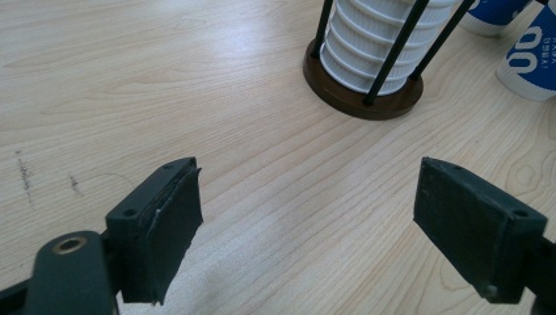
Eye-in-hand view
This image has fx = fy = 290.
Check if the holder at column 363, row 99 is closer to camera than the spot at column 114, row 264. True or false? false
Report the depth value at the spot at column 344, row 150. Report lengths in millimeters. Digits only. 208
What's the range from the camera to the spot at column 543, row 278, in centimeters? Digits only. 6.1
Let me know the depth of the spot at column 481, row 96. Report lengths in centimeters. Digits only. 27.3
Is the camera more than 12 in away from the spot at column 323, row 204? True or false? false
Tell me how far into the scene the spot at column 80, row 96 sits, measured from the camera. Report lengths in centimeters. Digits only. 19.7
